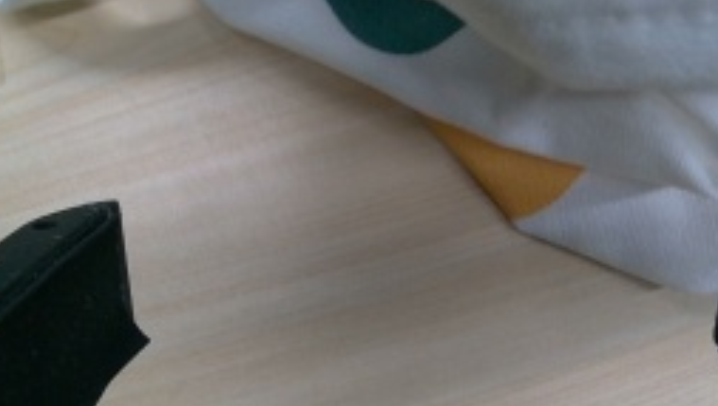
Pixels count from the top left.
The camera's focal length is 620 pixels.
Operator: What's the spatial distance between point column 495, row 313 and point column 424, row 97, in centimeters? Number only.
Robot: 5.9
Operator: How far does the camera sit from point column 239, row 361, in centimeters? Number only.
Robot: 15.9
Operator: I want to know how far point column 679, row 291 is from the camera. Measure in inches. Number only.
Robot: 6.3
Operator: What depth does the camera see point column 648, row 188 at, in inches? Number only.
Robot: 5.6
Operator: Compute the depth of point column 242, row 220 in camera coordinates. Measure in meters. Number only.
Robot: 0.168
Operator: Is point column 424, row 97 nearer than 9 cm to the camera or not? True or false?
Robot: False
